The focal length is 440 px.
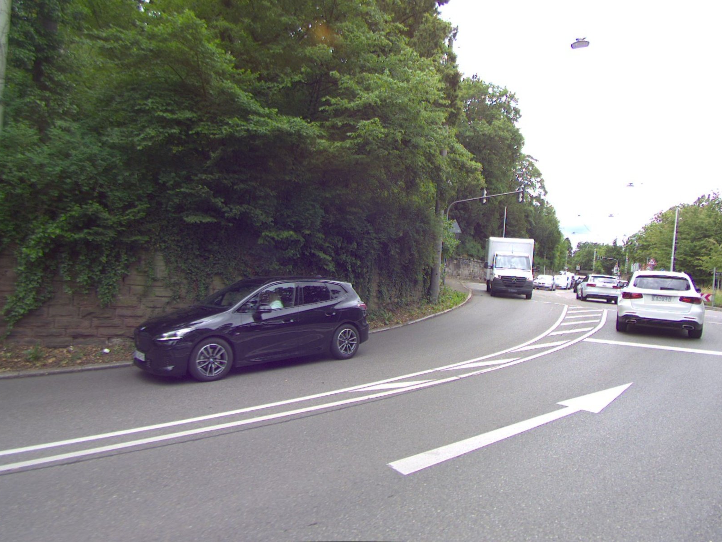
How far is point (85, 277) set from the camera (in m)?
8.29

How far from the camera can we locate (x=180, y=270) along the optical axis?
9.47 m

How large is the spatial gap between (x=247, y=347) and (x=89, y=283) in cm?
371

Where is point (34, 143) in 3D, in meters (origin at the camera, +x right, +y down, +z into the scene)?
(-6.31, -2.37, 8.47)

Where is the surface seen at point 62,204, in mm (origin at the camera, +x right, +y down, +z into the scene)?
(-5340, -1146, 7852)

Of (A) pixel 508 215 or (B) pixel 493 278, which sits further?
(A) pixel 508 215

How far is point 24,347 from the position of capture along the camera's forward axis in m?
7.49

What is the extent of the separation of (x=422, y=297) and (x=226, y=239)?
785cm

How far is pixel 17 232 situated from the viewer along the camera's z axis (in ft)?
25.6

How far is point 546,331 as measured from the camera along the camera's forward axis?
11.3 m

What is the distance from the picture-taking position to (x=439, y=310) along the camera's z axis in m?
15.7

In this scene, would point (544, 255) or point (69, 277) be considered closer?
point (69, 277)

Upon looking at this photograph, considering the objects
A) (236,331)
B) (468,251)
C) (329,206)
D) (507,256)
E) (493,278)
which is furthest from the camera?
(468,251)

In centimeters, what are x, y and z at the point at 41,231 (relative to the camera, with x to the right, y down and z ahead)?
(-558, -65, 764)

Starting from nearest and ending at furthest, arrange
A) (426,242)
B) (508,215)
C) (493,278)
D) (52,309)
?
(52,309) → (426,242) → (493,278) → (508,215)

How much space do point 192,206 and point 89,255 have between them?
7.11 feet

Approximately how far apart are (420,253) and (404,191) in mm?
2470

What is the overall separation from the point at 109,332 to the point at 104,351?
21.1 inches

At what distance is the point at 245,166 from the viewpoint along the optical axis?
9.46m

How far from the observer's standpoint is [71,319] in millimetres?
8290

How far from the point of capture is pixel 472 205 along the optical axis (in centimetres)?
4185

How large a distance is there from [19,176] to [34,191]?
2.17 ft

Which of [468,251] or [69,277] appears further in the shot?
[468,251]
